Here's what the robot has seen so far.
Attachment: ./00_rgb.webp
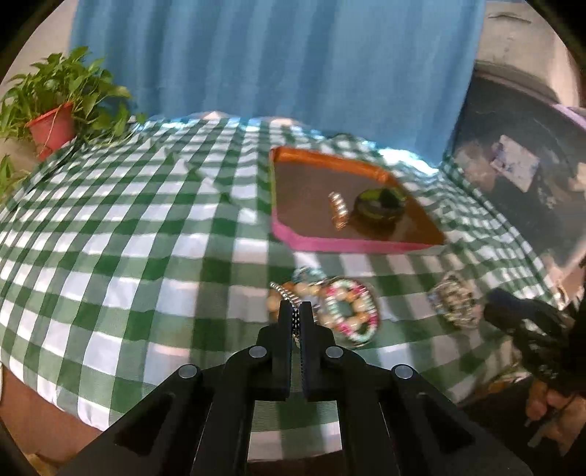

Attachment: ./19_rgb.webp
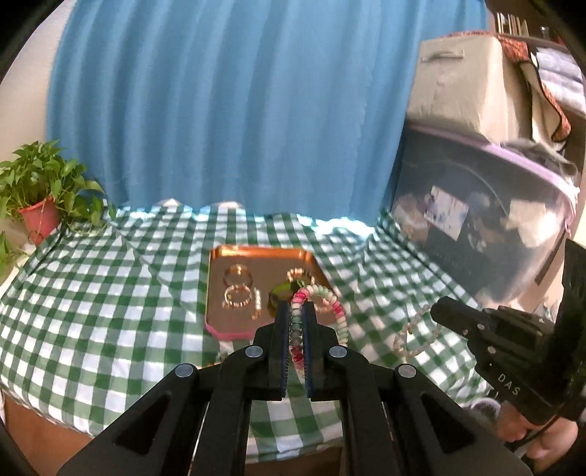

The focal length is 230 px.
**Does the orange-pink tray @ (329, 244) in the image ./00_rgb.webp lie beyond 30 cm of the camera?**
nope

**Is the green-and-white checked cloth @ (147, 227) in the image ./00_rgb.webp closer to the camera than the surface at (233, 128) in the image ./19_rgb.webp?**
yep

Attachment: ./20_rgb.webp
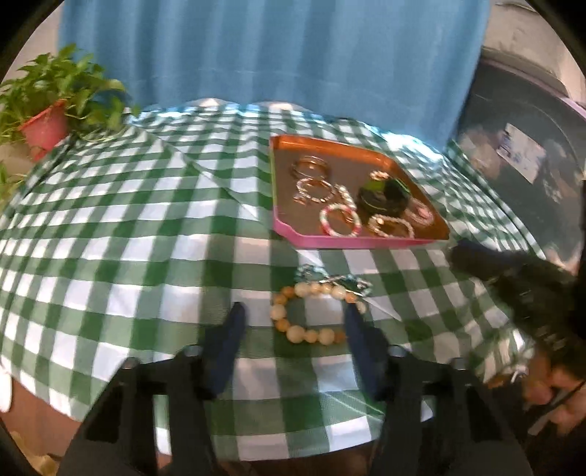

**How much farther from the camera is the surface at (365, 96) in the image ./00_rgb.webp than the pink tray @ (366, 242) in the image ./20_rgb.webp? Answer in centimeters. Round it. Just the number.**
24

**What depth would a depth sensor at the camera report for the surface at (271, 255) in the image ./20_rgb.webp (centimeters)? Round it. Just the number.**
21

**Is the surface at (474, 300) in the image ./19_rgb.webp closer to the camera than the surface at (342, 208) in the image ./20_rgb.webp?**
nope

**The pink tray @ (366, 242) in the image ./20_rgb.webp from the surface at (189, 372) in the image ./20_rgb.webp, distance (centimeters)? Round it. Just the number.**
21

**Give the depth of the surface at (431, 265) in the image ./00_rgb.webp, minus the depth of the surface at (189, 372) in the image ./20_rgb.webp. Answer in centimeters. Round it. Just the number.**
19

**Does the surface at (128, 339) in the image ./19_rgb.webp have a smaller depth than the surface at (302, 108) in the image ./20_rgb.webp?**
yep

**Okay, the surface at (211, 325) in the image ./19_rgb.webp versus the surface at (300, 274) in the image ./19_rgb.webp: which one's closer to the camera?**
surface at (211, 325) in the image ./19_rgb.webp

